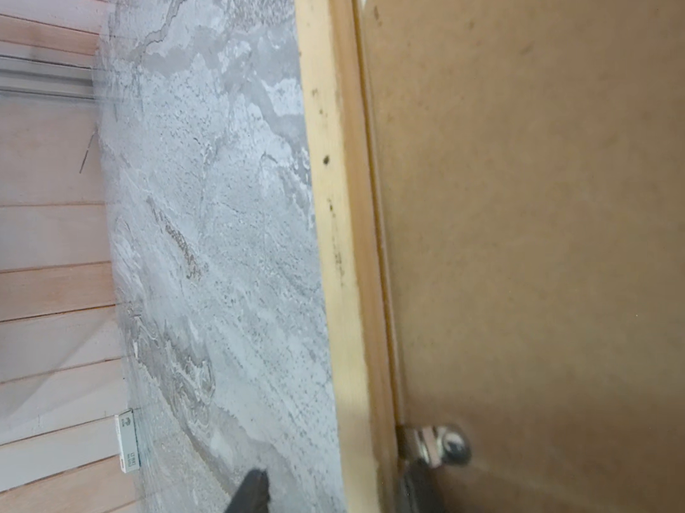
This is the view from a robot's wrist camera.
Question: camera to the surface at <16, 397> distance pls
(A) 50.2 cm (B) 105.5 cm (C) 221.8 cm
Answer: A

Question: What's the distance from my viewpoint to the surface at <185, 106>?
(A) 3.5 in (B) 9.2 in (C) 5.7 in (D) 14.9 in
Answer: B

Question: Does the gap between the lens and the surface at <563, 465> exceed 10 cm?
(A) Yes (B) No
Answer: B

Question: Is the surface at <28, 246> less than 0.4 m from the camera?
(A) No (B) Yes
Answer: A

